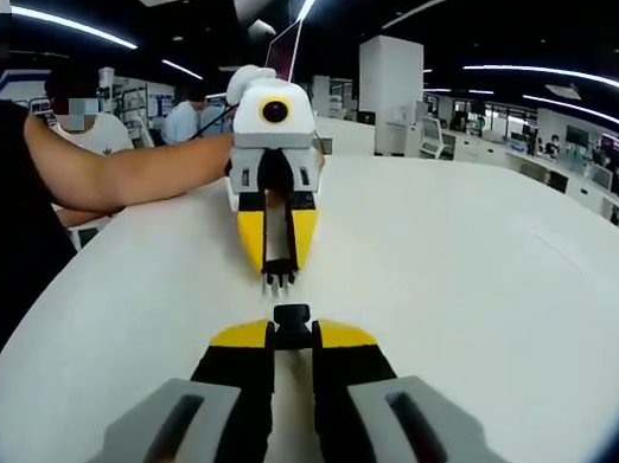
How much distance separates the camera from the white table at (472, 274)?
=> 0.20 m
Depth estimate for the prongs at (281, 281), please.
=> 0.19 m
dist the prongs at (281, 281) to the white table at (472, 274)?
=> 0.18 m
Depth reading at the point at (412, 134)?
=> 3.37 m
How long would a straight line from the point at (110, 65) to the point at (380, 287) be?
=> 6.08 m
What distance separates the point at (369, 53) from the camera?
=> 3.92 m
I'd like to know which is nearer the camera: the point at (318, 19) or the point at (380, 287).
=> The point at (380, 287)
